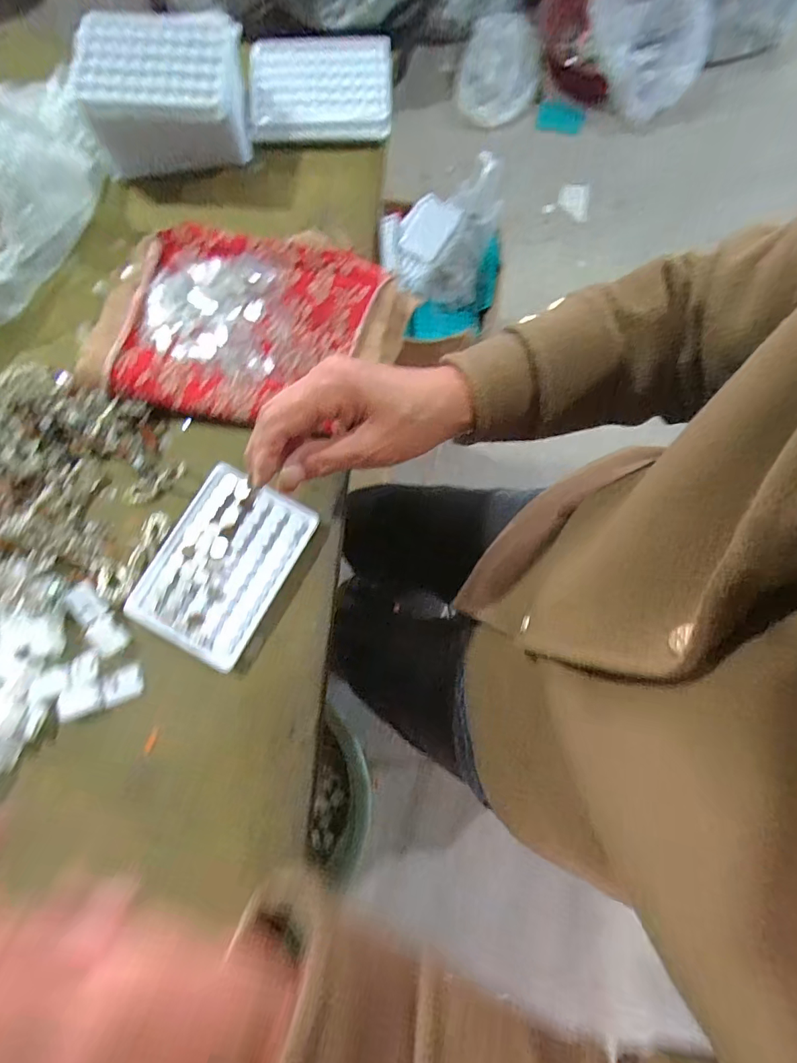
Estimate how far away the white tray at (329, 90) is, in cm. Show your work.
Edge pixels: (247, 93), (393, 93)
Actual size ≈ 13.7 cm
Apparent size = 393 - 247 = 146 px
Focal length ≈ 460 px
Depth = focal length · actual size / apparent size = 460 · 13.7 / 146 = 43.2 cm
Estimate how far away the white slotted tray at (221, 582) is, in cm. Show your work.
Edge pixels: (270, 488), (174, 647)
Actual size ≈ 13.9 cm
Apparent size = √((270 - 174)² + (647 - 488)²) = 186 px
Depth = focal length · actual size / apparent size = 460 · 13.9 / 186 = 34.4 cm
